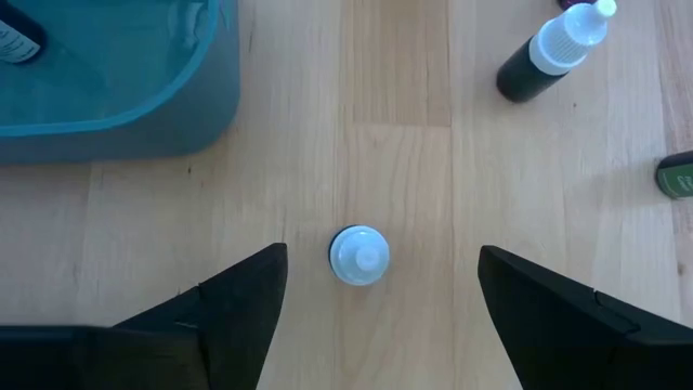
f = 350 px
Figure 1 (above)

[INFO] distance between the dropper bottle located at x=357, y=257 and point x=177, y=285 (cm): 7.7
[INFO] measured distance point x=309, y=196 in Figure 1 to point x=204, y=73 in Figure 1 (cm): 6.4
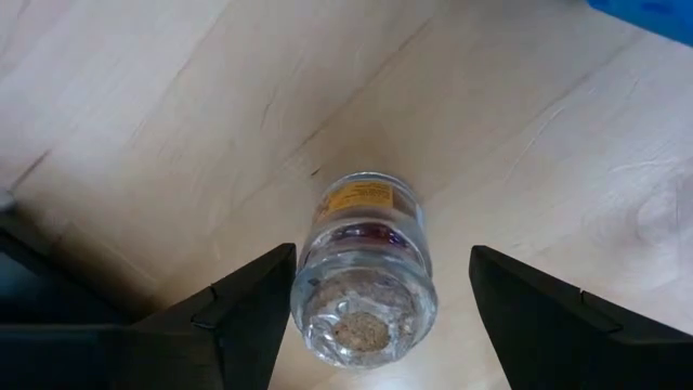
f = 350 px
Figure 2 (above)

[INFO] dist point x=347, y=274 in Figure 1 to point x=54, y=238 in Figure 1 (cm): 11.4
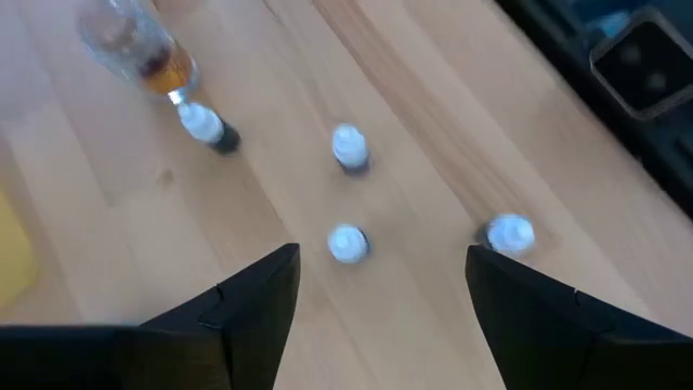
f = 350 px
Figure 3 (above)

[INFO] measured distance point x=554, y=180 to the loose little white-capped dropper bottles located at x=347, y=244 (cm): 12.8
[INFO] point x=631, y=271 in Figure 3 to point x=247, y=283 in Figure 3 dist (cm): 20.7
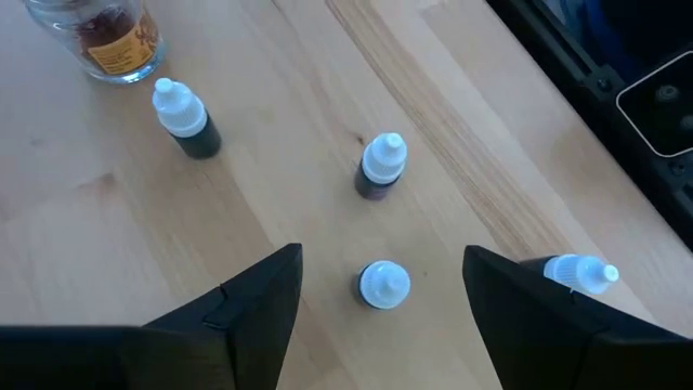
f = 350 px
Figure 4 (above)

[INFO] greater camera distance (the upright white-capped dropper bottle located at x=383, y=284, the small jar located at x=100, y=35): small jar
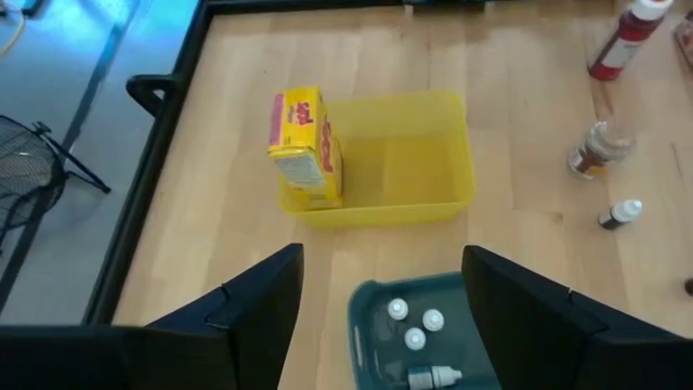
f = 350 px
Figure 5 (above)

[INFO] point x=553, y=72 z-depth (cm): 42.1
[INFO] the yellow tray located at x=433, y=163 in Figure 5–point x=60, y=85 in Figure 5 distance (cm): 223.6
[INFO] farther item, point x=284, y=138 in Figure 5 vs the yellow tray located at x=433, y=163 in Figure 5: yellow tray located at x=433, y=163 in Figure 5
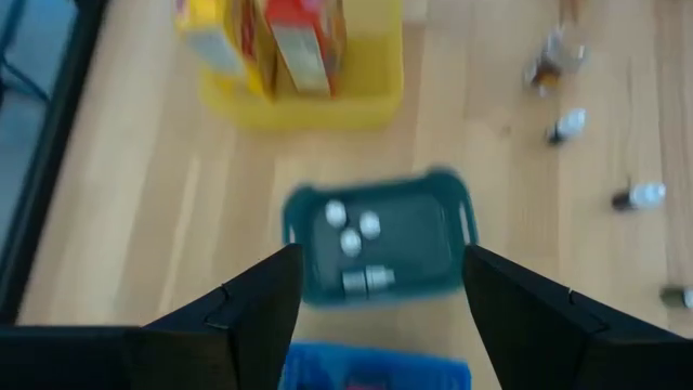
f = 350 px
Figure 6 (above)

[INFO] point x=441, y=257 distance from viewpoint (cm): 32.8
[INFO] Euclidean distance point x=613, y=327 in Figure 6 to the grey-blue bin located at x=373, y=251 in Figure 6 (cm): 27.8
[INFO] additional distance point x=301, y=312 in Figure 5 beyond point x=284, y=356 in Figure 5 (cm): 27.2
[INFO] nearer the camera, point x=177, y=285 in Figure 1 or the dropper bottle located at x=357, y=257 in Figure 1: dropper bottle located at x=357, y=257 in Figure 1
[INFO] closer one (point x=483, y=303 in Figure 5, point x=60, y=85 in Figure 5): point x=483, y=303 in Figure 5
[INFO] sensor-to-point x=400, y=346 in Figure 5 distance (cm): 33.0
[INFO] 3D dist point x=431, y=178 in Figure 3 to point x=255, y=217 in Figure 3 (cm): 11.0
